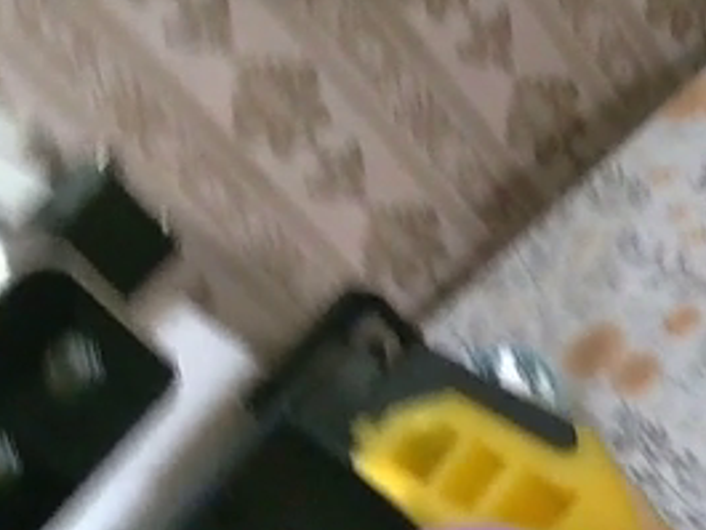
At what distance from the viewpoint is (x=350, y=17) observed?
0.714 metres

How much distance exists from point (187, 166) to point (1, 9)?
141mm

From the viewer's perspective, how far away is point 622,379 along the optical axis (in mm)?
542

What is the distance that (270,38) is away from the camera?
2.314 feet

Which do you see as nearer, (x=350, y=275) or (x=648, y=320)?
(x=648, y=320)

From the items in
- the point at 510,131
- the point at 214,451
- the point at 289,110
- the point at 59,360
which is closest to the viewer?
the point at 59,360

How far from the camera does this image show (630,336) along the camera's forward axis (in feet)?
1.850

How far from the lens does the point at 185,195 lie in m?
0.722

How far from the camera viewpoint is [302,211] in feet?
2.452

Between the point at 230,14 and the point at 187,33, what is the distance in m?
0.029

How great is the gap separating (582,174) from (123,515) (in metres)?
0.646

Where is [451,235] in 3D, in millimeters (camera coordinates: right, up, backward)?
(75, 22, -785)

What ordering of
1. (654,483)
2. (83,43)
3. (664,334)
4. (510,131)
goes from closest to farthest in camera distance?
(654,483)
(664,334)
(83,43)
(510,131)

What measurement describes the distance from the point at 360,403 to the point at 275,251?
1.874 ft

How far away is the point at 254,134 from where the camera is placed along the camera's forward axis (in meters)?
0.722

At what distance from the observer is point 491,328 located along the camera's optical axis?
25.91 inches

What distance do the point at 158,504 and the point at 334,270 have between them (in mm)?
570

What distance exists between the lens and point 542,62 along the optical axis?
0.760m

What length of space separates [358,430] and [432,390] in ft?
0.048

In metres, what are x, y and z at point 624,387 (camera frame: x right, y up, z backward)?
(0.144, -0.065, -0.537)

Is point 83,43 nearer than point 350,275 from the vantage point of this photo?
Yes

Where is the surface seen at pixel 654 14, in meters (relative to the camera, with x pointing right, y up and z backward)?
(0.227, 0.189, -0.771)

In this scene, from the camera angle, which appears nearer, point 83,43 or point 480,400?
point 480,400
